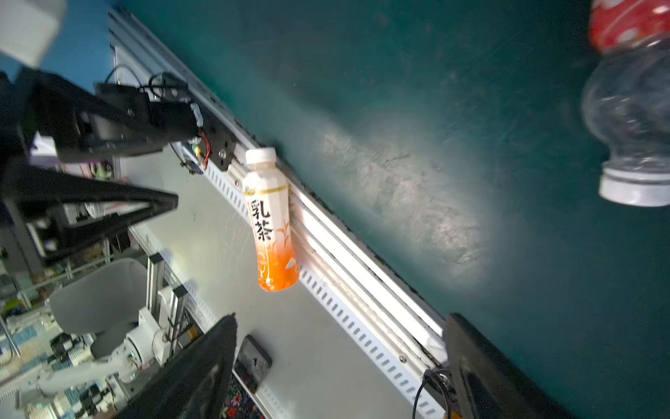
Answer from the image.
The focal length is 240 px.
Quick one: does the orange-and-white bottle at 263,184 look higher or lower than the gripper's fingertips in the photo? Higher
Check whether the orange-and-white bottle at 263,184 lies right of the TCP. No
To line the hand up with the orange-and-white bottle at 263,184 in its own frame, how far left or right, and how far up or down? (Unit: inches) left: 3.7 and down: 1.2
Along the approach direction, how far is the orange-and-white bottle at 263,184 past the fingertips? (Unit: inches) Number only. 8.6
